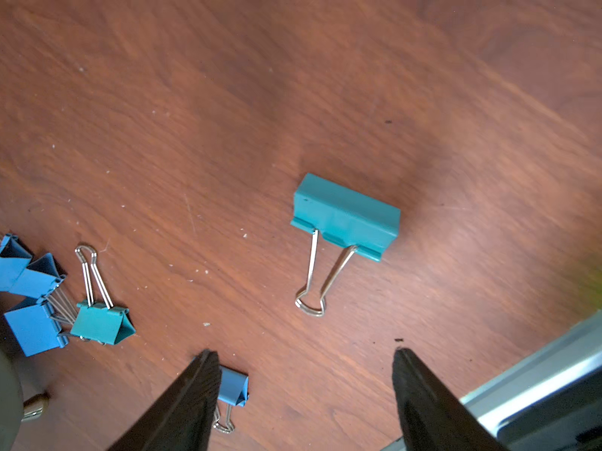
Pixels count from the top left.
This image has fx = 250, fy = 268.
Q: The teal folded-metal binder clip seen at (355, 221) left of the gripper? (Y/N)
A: N
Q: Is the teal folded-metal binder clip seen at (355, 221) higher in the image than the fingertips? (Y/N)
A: Y.
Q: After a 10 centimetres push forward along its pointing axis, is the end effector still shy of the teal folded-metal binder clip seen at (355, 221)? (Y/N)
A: N
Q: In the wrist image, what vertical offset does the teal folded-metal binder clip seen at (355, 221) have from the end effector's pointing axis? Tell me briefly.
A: Estimate: 3.6 centimetres up.
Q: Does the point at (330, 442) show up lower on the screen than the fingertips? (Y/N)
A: Y.
